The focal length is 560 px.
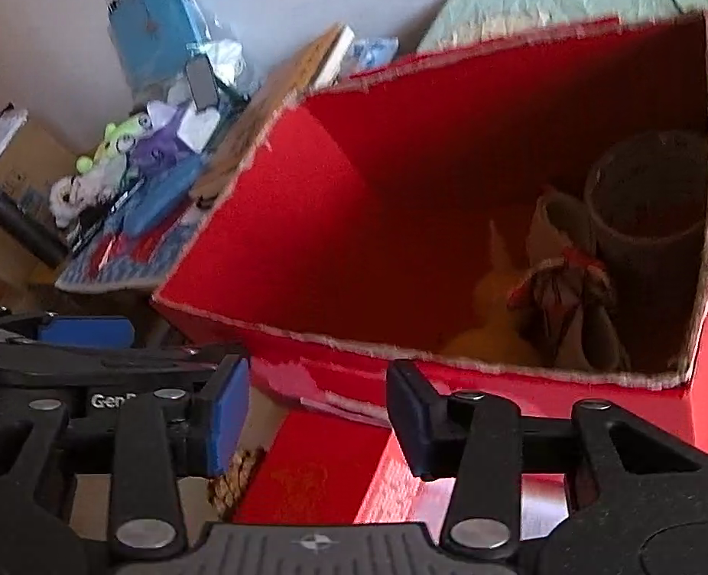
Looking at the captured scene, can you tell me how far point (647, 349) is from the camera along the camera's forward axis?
26.4 cm

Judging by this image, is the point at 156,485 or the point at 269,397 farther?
the point at 269,397

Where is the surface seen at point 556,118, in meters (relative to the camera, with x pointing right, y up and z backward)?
(0.120, 0.096, -0.308)

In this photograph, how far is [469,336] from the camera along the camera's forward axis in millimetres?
286

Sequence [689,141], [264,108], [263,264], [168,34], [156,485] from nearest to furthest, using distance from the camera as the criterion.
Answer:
[156,485] < [689,141] < [263,264] < [264,108] < [168,34]

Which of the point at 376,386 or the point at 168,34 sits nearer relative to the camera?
the point at 376,386

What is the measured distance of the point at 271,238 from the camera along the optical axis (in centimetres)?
39.0

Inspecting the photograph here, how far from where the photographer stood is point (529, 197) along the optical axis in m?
0.377

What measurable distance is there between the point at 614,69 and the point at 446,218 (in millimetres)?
185

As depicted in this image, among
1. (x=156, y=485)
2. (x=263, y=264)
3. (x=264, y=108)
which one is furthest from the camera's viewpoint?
(x=264, y=108)

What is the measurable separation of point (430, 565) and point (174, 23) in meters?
0.987

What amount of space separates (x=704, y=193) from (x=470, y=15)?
43.4 cm

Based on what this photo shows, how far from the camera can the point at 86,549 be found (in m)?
0.053

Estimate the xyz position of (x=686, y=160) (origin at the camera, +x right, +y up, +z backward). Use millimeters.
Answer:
(184, 64, -270)

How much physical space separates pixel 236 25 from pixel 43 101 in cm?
89.4

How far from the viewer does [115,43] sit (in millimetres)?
1055

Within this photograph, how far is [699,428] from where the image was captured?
0.518 feet

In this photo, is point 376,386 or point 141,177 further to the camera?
point 141,177

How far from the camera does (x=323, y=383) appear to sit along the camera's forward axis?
27.1 cm

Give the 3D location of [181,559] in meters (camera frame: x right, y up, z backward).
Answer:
(-0.018, -0.029, -0.054)

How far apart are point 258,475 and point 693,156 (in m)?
0.302

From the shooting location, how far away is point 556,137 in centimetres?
32.1

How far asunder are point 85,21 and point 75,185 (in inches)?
15.54
